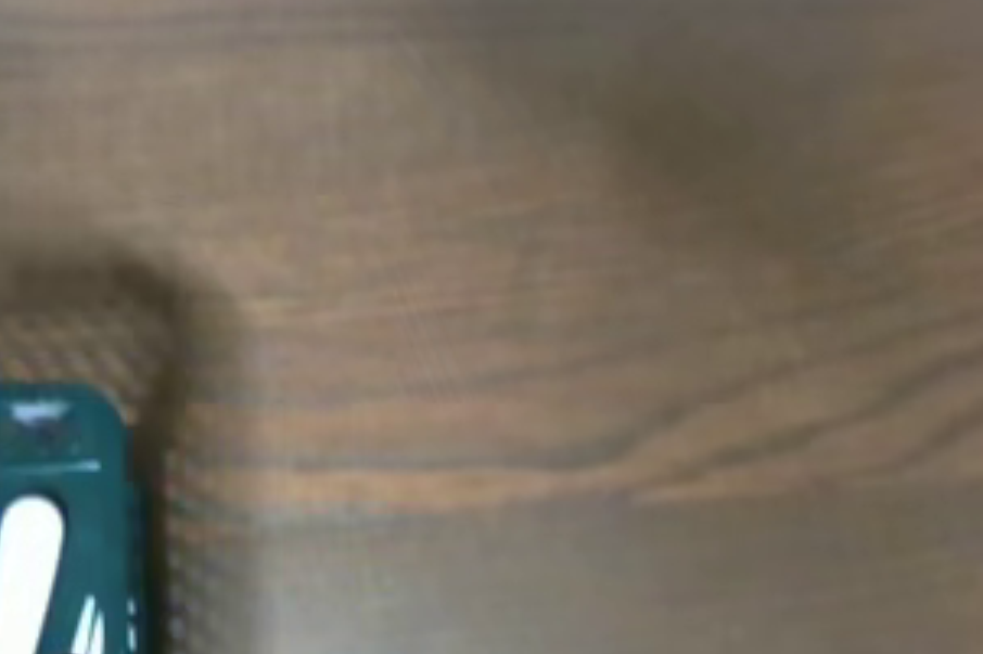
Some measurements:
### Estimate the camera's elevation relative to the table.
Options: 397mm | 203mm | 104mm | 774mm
397mm

